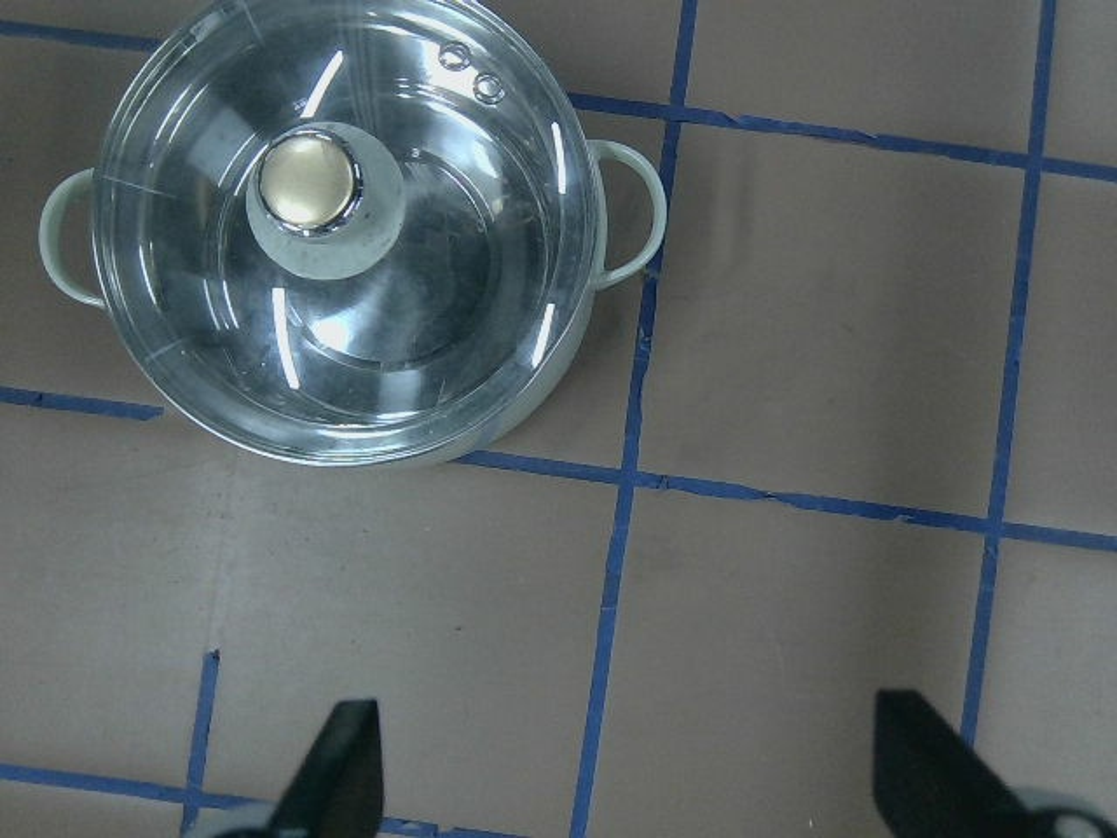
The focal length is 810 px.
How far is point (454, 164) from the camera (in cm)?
48.1
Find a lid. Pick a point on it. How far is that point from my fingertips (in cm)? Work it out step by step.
Where the fingertips would meet: at (621, 711), depth ≈ 16.0 cm
Lid: at (437, 262), depth ≈ 48.2 cm
Ahead = object depth - fingertip depth = 48.2 - 16.0 = 32.2 cm
Right of the fingertips ≈ -8.6 cm
Down from the fingertips ≈ -15.0 cm
Distance = √(ahead² + right² + down²) = √(32.2² + (-8.6)² + (-15.0)²) = 36.5 cm
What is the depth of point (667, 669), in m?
0.518
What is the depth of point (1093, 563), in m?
0.519
